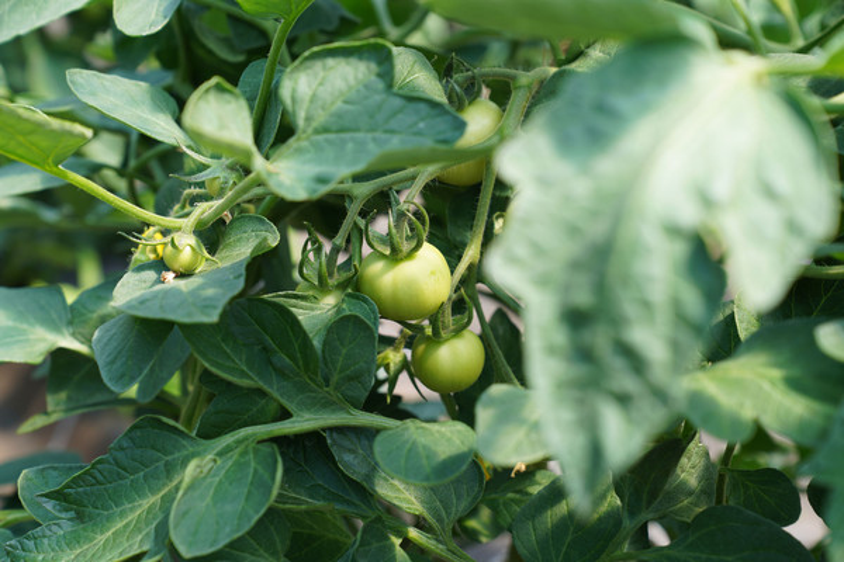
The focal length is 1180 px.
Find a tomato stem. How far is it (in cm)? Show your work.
Location: (116, 200)
Edge pixels: (45, 170), (179, 228)
Size in the image = √((179 - 45)² + (228 - 170)²) = 146 px
Real size ≈ 4.8 cm
Distance = focal length · real size / size in the image = 1180 · 4.8 / 146 = 38.8 cm
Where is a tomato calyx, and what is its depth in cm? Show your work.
Location: (400, 229)
Edge pixels: (374, 250), (424, 208)
Size in the image = √((424 - 374)² + (250 - 208)²) = 65 px
Real size ≈ 2.1 cm
Distance = focal length · real size / size in the image = 1180 · 2.1 / 65 = 38.1 cm
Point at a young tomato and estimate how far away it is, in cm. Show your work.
Location: (407, 283)
Edge pixels: (357, 284), (450, 281)
Size in the image = √((450 - 357)² + (284 - 281)²) = 93 px
Real size ≈ 2.9 cm
Distance = focal length · real size / size in the image = 1180 · 2.9 / 93 = 36.8 cm
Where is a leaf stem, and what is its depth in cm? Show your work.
Location: (315, 425)
Edge pixels: (228, 434), (398, 420)
Size in the image = √((398 - 228)² + (434 - 420)²) = 171 px
Real size ≈ 5.3 cm
Distance = focal length · real size / size in the image = 1180 · 5.3 / 171 = 36.6 cm
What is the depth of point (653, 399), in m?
0.262
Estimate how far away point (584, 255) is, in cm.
26.7
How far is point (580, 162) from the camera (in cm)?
26.9
